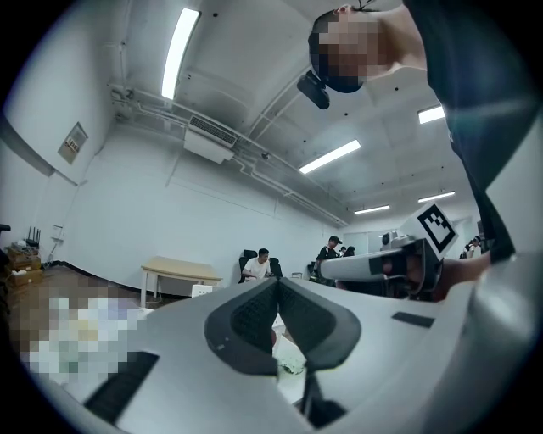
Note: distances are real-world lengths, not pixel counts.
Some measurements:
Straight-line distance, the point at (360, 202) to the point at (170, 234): 6.43 m.
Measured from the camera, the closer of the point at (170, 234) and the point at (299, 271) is the point at (170, 234).
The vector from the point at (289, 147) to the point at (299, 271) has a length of 3.59 m.
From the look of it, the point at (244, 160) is 2.51 m from the camera.
